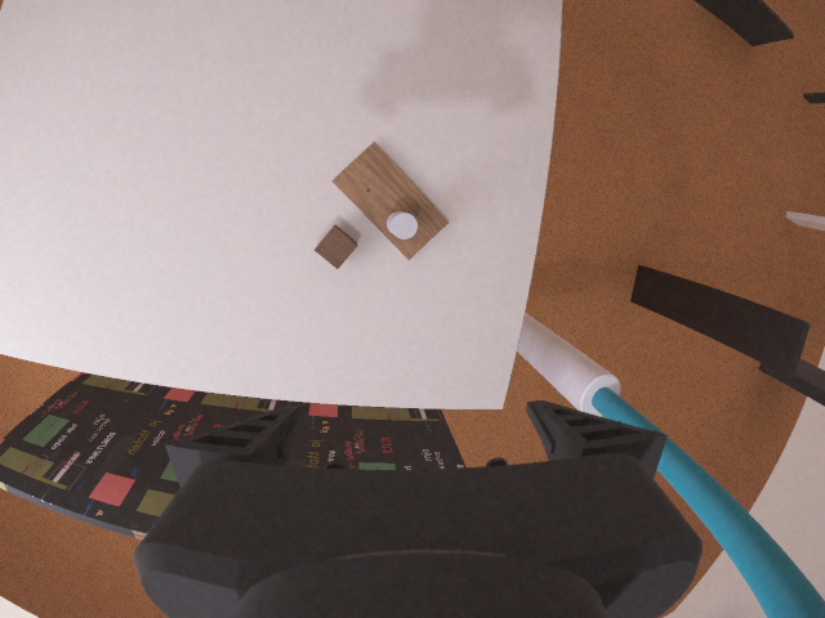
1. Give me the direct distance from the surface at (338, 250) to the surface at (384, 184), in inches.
4.1
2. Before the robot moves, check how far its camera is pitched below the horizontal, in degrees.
72
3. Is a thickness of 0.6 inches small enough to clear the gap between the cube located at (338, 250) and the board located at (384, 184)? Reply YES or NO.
YES
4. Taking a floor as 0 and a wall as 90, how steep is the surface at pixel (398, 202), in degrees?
0
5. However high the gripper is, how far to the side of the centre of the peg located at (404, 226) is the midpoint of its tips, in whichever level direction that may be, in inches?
2.2
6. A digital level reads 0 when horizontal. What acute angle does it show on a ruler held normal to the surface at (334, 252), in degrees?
90
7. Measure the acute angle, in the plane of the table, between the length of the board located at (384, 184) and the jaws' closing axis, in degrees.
48
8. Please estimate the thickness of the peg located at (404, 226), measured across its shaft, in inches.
1.2
